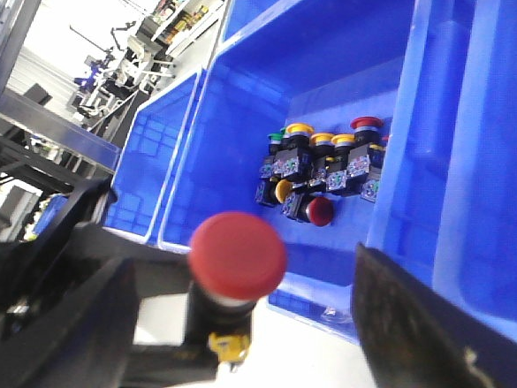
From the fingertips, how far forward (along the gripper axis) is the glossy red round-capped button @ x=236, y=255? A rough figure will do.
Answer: 4 centimetres.
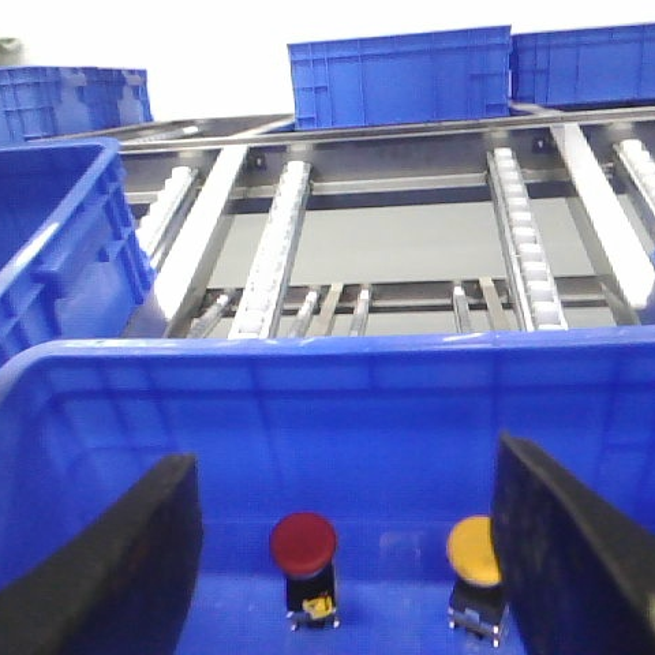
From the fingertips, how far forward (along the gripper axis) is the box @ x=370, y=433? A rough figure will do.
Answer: 26 centimetres.
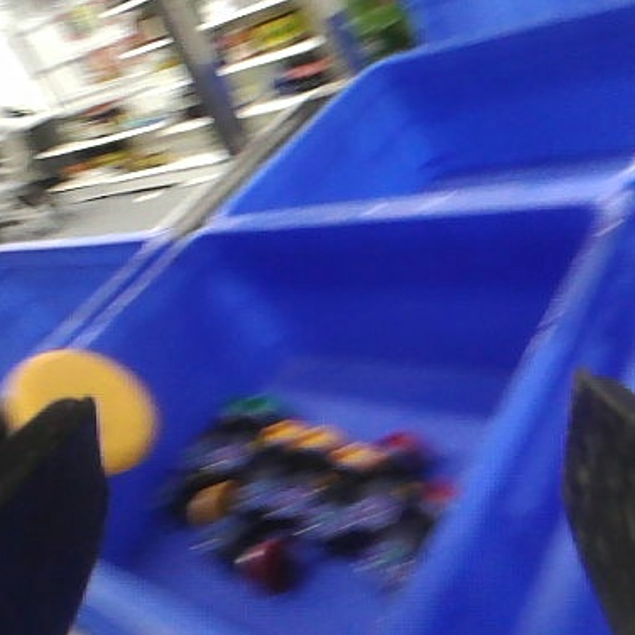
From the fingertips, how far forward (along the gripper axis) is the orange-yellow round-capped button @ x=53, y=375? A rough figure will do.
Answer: 9 centimetres.
